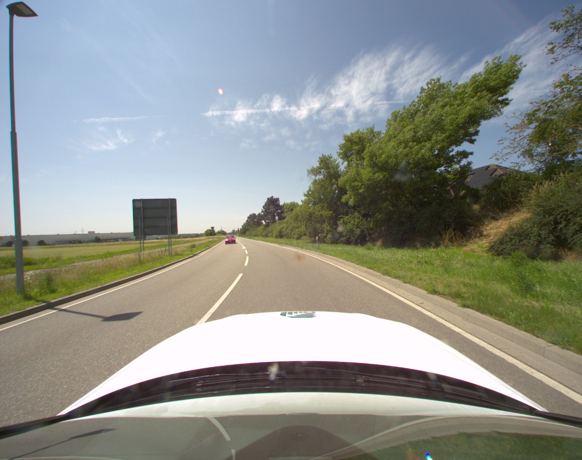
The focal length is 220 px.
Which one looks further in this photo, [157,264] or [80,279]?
[157,264]

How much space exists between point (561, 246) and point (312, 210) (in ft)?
60.8

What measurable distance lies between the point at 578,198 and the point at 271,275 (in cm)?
1125

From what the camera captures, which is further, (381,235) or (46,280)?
(381,235)

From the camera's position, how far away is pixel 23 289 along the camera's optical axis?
6.51 metres

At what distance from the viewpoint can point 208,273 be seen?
8.81 meters

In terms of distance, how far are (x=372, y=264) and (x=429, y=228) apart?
686cm

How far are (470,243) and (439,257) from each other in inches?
113

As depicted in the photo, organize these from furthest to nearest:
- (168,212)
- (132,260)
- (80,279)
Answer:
1. (168,212)
2. (132,260)
3. (80,279)

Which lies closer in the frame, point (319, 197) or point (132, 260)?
point (132, 260)

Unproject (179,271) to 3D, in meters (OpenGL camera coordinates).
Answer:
(-5.24, -1.92, -9.85)

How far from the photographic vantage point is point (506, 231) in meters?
8.51

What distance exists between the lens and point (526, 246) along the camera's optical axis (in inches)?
304

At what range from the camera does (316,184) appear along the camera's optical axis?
2463 cm

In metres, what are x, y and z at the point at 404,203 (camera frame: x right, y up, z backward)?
(7.43, 1.66, -14.72)

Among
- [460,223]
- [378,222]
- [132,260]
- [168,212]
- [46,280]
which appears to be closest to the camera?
[46,280]

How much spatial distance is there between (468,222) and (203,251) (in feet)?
70.6

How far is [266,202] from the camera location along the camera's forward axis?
70214mm

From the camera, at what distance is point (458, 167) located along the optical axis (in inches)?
540

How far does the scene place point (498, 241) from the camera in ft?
28.0

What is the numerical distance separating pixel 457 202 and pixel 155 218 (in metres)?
22.2

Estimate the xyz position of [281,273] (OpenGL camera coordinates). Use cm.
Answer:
(-50, -163, -810)

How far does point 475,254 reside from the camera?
9431mm
